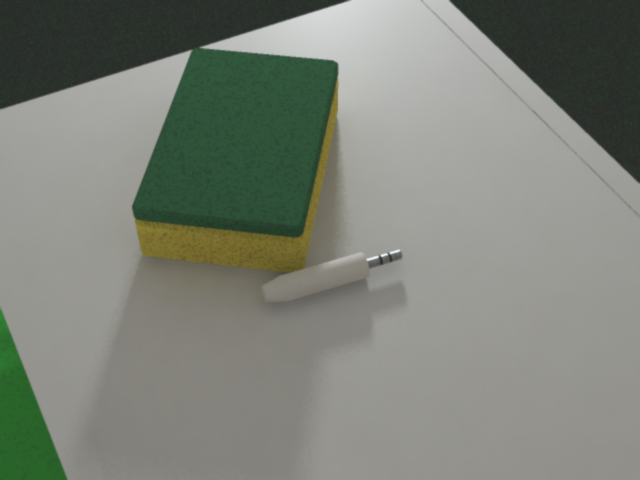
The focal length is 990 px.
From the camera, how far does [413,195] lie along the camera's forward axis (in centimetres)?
37.9

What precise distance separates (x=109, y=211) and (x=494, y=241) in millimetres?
144

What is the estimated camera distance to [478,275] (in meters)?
0.353

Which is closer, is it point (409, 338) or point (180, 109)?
point (409, 338)

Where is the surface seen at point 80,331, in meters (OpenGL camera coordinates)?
(-0.081, -0.031, -0.337)

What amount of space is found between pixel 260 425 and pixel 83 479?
5.6 cm

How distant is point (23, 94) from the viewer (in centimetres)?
244.7

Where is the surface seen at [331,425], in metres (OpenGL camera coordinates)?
(0.004, -0.058, -0.312)

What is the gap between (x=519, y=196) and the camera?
37.8 centimetres

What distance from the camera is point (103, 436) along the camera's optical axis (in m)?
0.310

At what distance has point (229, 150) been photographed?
0.358 meters

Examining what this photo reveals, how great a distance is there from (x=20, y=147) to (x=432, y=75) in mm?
174

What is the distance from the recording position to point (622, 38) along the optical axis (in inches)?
101.96

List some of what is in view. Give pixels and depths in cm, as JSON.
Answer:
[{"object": "plug", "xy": [324, 276], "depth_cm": 34.2}]

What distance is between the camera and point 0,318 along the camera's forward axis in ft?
3.040

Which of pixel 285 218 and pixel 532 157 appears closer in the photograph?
pixel 285 218

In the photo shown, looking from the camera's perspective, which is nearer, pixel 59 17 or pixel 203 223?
pixel 203 223

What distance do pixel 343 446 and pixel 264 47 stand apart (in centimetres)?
20.2
